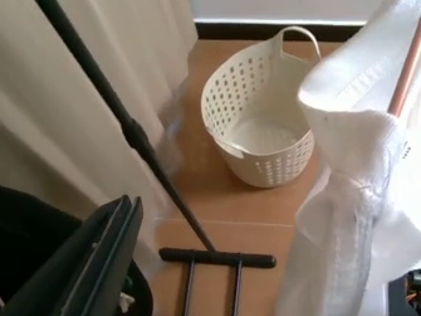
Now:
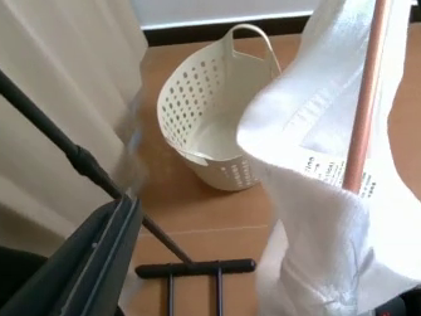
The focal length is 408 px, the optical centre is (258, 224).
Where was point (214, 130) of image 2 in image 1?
[252, 126]
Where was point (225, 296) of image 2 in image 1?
[243, 288]
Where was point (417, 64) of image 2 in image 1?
out of view
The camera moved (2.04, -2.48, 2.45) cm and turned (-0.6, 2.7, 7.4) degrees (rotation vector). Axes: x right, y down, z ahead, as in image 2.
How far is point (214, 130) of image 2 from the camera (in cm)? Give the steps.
Same point in image 1: (252, 126)
Lens distortion: small
Corrected for the turn = (252, 126) rotated by (0.6, -2.7, -7.4) degrees = (220, 124)
Parallax in x = 220 - 214 = 6 px, too small to triangulate
Estimated depth ~ 146.0 cm
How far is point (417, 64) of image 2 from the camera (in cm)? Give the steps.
Same point in image 1: out of view, so can't triangulate
Estimated depth ~ 153.4 cm
